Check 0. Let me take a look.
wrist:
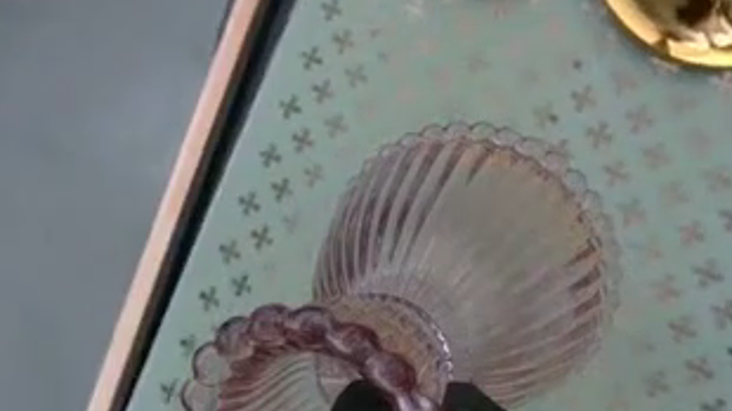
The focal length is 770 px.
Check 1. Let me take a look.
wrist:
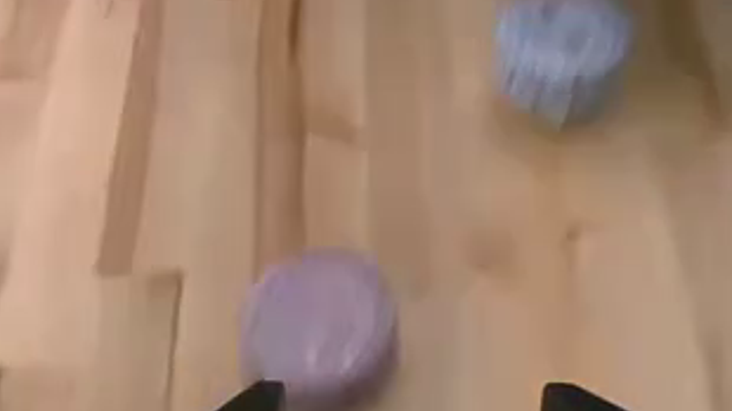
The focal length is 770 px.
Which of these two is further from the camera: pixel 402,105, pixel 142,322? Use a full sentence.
Comparing pixel 402,105 with pixel 142,322, the object at greater depth is pixel 402,105.
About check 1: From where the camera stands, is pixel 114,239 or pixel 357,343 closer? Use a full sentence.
Between pixel 114,239 and pixel 357,343, the lens is nearest to pixel 357,343.
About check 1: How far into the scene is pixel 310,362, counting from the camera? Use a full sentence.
From the lens, pixel 310,362 is about 0.289 m away.
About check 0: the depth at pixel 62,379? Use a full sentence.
The range from the camera to pixel 62,379 is 1.348 m.
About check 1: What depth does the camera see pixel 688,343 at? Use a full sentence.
The distance from the camera to pixel 688,343 comes out to 0.310 m.
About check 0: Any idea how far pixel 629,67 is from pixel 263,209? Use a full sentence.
Measured point to point, pixel 629,67 and pixel 263,209 are 0.114 m apart.
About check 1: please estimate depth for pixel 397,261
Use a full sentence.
Pixel 397,261 lies at roughly 0.340 m from the camera.
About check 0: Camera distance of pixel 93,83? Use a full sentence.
Pixel 93,83 is at a depth of 1.427 m.
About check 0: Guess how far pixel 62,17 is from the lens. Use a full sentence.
The depth of pixel 62,17 is 1.473 m.
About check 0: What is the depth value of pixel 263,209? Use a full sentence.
Pixel 263,209 has a depth from the camera of 0.240 m.
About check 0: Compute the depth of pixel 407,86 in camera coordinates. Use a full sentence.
Pixel 407,86 sits 0.231 m from the camera.
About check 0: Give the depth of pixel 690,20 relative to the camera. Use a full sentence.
The distance from the camera to pixel 690,20 comes out to 0.199 m.
